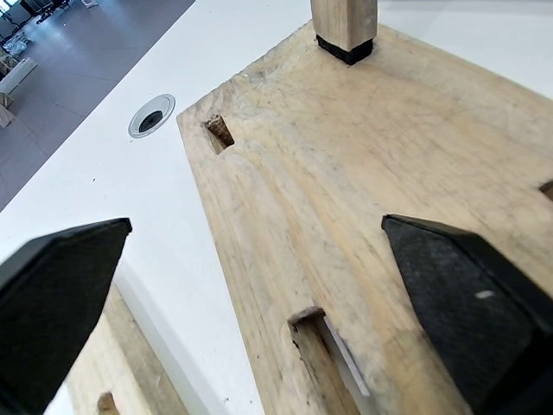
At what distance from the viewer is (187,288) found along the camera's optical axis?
14.9 cm

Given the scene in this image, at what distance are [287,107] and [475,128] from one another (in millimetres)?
93

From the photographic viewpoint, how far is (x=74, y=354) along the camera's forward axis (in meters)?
0.07

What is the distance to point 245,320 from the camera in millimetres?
99

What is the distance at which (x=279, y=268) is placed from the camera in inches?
4.09

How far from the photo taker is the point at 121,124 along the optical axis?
1.016 feet

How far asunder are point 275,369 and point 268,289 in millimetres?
27

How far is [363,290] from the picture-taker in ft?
0.29

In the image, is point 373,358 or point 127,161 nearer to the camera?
point 373,358

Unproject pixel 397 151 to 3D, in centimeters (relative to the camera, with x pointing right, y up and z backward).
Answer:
(5.3, 2.9, -11.3)

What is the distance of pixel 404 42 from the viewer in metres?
0.15

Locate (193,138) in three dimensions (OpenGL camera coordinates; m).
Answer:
(-0.054, 0.053, -0.173)

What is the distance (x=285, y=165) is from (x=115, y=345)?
120 millimetres

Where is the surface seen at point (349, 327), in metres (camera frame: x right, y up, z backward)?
(0.024, -0.036, -0.086)

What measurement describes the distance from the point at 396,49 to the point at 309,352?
16.2cm

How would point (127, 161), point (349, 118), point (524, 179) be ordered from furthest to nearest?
point (127, 161), point (349, 118), point (524, 179)

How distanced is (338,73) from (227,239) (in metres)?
0.12

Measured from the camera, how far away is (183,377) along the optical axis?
0.12 metres

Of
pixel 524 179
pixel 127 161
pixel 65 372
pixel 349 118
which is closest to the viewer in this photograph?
pixel 65 372

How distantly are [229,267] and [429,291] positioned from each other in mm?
75

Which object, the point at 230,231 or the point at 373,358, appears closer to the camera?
the point at 373,358

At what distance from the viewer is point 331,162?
0.402 feet
